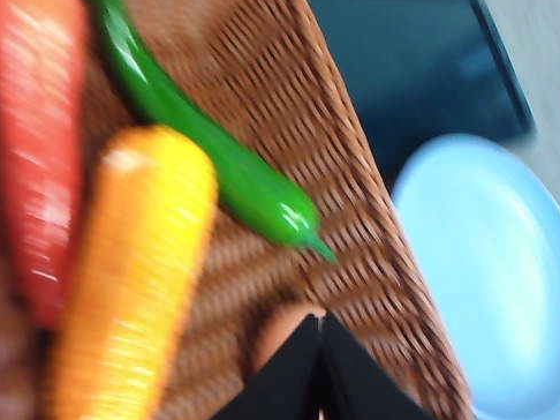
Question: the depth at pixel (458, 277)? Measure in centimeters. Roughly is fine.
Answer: 36 cm

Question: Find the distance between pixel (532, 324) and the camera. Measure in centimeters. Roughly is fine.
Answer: 39 cm

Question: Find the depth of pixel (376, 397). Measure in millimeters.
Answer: 85 mm

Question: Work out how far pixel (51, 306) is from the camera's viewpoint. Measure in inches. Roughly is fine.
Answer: 8 in

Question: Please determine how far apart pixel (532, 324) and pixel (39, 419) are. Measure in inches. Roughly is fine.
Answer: 13 in

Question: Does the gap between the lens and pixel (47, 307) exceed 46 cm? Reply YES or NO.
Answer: NO

